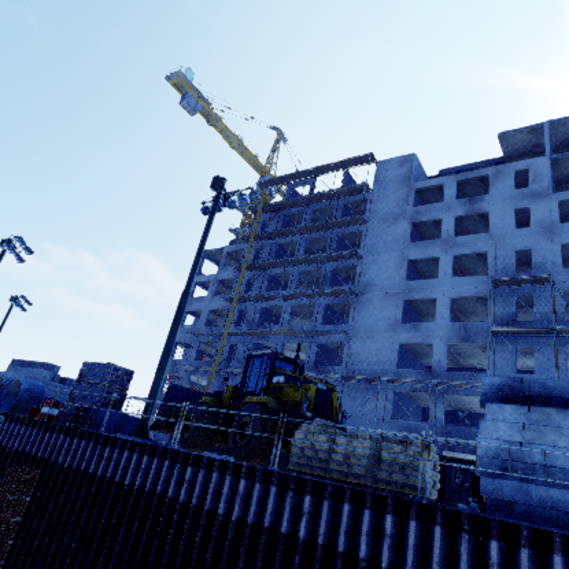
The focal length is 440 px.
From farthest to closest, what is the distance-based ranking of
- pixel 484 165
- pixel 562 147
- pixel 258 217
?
pixel 258 217 → pixel 484 165 → pixel 562 147

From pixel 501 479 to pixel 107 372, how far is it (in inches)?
599

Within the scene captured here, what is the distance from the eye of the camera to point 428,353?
39.0 meters

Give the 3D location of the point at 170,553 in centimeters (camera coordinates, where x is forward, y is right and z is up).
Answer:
(1181, -299, -707)

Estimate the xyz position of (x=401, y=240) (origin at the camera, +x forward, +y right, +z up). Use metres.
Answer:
(41.13, 11.06, 4.20)

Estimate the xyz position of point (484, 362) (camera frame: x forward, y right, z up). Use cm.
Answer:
(3823, 1761, -681)

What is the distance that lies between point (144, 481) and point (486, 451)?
9822 millimetres

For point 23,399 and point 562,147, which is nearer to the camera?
point 23,399

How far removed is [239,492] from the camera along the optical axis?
11.4 meters

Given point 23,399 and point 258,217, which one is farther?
point 258,217

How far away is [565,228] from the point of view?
108 feet

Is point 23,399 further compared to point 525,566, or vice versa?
point 23,399

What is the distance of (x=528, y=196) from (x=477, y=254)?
6.12m

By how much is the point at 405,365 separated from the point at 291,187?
86.5 feet

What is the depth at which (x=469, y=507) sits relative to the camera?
10.6 m

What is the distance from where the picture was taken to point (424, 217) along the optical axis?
134ft

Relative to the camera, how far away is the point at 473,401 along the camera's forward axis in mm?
34906

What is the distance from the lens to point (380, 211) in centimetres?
4409

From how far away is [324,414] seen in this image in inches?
583

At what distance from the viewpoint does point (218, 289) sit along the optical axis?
5867 cm

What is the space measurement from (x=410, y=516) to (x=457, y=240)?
32666 millimetres

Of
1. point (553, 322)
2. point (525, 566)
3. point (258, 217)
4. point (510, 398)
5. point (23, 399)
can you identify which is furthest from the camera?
point (258, 217)

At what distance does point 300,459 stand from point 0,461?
13982 millimetres
